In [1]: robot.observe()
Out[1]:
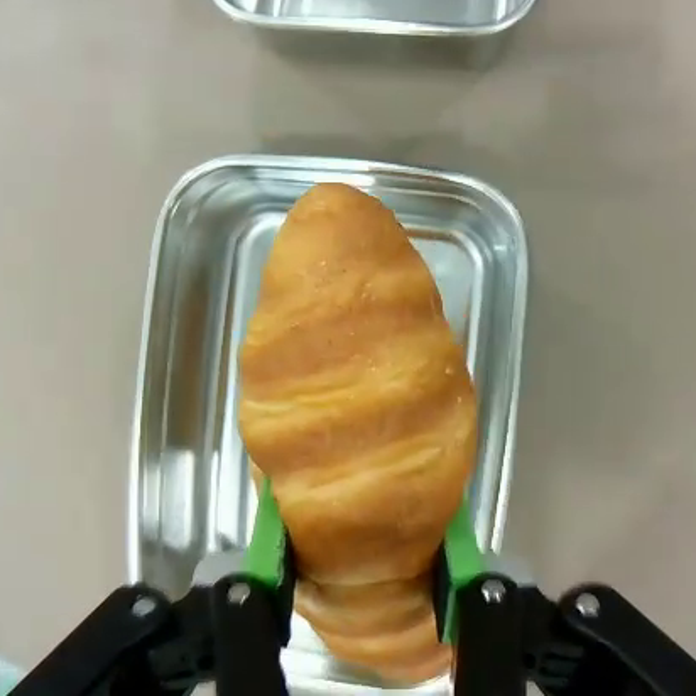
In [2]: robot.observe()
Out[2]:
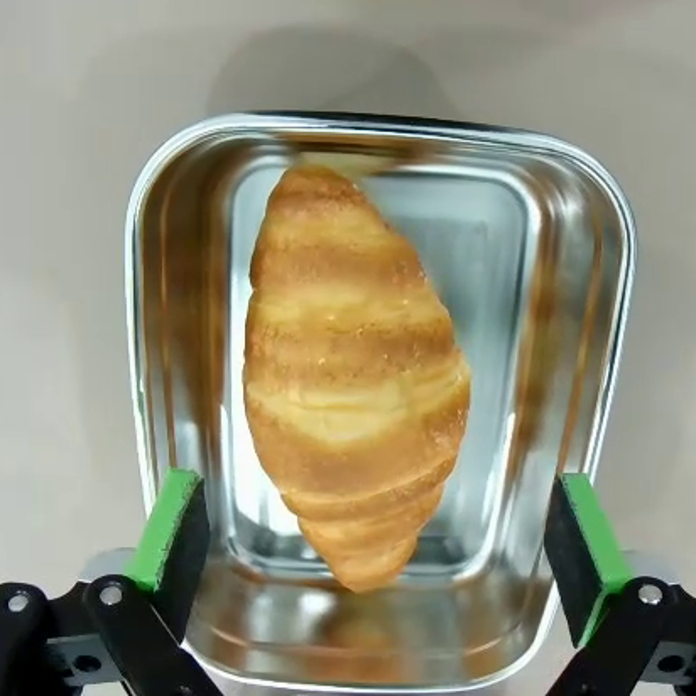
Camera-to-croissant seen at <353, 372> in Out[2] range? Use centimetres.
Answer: 16.0
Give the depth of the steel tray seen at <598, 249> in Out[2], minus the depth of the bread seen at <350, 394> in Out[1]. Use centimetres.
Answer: 4.2
